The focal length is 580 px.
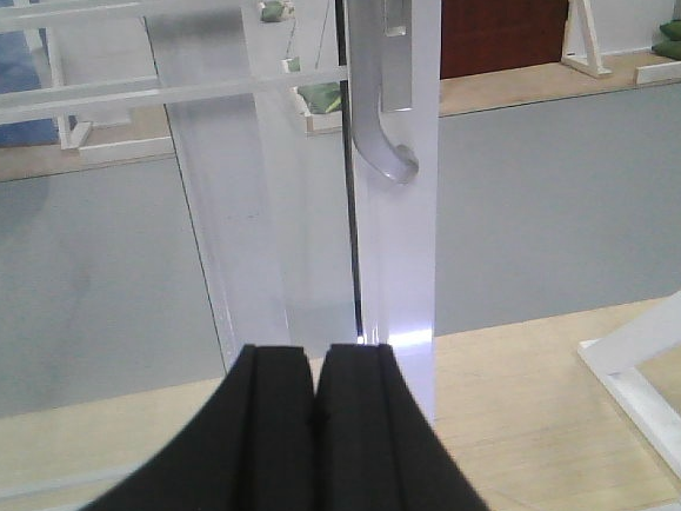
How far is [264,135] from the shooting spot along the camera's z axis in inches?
20.35

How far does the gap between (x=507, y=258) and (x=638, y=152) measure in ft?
3.018

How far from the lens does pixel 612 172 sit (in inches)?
82.91

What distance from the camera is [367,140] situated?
0.534 meters

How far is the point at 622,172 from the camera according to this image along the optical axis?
209.8cm

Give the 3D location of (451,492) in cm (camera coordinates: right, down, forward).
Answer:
(1.4, 3.0, 7.7)

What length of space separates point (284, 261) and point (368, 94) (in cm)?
18.4

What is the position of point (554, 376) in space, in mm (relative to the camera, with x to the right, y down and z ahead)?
(438, 246, 1230)

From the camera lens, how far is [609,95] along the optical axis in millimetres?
2787

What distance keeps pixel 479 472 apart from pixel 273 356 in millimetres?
1074

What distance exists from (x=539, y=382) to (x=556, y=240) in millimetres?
632

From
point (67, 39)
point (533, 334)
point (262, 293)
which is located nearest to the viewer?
point (67, 39)

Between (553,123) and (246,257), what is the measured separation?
90.41 inches

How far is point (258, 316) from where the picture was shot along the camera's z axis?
62.9cm

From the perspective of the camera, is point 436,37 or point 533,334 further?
point 533,334

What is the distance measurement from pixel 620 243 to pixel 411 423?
71.40 inches

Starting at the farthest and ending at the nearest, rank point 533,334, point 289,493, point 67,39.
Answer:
point 533,334 > point 67,39 > point 289,493

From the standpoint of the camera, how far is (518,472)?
1076 mm

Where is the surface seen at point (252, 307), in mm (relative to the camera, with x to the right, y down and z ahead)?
(-94, 56, 624)

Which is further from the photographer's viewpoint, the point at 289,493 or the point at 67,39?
the point at 67,39

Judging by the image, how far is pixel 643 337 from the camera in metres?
1.107

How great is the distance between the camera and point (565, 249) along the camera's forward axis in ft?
5.582

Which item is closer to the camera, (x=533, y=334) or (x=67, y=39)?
(x=67, y=39)
